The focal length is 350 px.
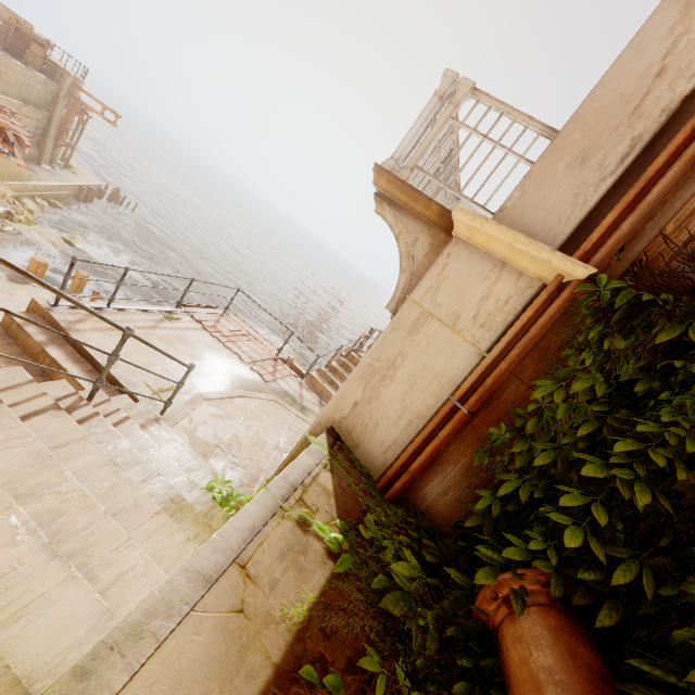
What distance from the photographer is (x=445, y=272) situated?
130 inches

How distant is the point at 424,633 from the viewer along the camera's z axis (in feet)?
6.40

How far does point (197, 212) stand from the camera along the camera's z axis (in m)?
69.9

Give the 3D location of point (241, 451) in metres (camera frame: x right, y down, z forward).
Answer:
(-1.77, 1.73, 5.81)

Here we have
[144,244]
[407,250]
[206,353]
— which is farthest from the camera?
[144,244]

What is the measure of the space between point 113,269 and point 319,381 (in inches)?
854

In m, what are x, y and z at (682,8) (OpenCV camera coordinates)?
(2.66, -2.69, 2.76)

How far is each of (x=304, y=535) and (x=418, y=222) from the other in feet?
10.1

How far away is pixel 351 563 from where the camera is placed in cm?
215

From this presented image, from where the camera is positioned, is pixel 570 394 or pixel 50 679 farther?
pixel 570 394

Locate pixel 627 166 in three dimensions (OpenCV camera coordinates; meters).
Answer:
(2.21, -1.43, 2.75)

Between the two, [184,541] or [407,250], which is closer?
[184,541]

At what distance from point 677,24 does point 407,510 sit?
14.7ft

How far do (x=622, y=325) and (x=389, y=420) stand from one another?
1952mm

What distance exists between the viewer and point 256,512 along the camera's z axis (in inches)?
80.8

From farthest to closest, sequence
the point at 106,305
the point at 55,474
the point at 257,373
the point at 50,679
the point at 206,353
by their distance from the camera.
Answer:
the point at 257,373
the point at 206,353
the point at 106,305
the point at 55,474
the point at 50,679

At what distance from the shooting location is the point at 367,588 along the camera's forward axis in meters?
2.08

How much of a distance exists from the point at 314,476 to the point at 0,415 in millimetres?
2228

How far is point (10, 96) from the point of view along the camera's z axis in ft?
71.3

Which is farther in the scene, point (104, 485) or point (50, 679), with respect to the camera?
point (104, 485)

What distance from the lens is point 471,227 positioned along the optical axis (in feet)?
10.3

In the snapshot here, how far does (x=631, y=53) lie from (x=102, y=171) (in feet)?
207

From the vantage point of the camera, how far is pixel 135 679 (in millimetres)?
1146
